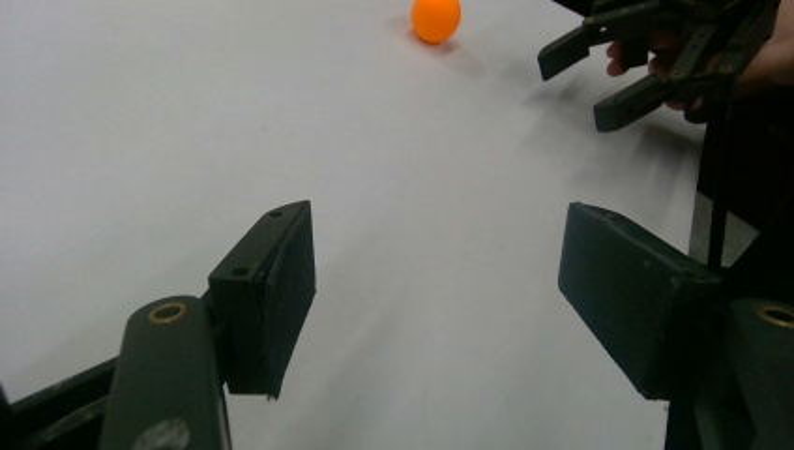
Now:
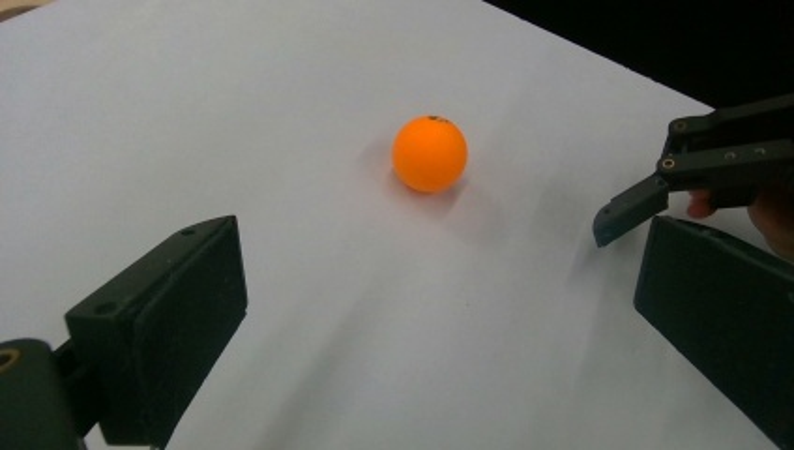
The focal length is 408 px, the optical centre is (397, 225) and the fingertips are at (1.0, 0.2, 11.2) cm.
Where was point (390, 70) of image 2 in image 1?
out of view
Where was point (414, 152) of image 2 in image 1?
[426, 12]
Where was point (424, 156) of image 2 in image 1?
[432, 15]
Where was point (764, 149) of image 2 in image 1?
[644, 5]
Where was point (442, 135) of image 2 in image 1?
[446, 1]
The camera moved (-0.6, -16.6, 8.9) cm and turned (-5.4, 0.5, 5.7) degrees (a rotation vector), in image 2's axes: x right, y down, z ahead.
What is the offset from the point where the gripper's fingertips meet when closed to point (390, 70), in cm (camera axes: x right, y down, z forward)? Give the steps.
Match in image 1: out of view, so can't triangulate
Depth by eye ≈ 27.9 cm
Right of the camera = (x - centre x) · depth / focal length = (390 - 397) · 27.9 / 408 = -0.5 cm
Down from the camera = (y - centre y) · depth / focal length = (70 - 225) · 27.9 / 408 = -10.6 cm
Offset = (right, down, depth) - fingertips = (-0.5, -10.6, 27.9) - (1.0, 0.2, 11.2) = (-1.5, -10.8, 16.7) cm
Between the fingers? no
